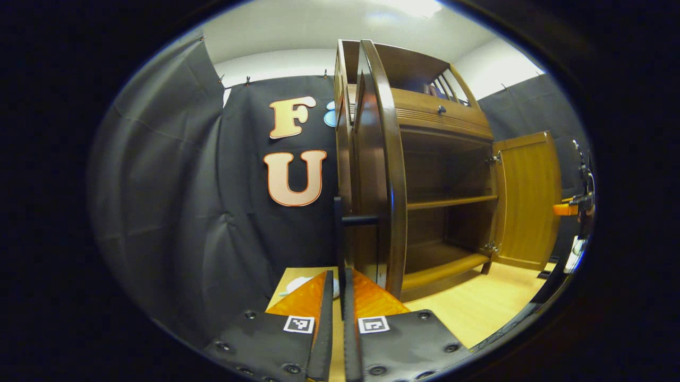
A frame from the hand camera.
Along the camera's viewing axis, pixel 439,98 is 41.0cm out.
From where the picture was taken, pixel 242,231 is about 78.4cm away.
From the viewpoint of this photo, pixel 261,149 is 80.9cm away.
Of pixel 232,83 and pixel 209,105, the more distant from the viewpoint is pixel 232,83.
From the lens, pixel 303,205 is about 82.3cm away.
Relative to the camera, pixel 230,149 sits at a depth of 75.7cm.
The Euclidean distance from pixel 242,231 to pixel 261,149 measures 51.0cm.
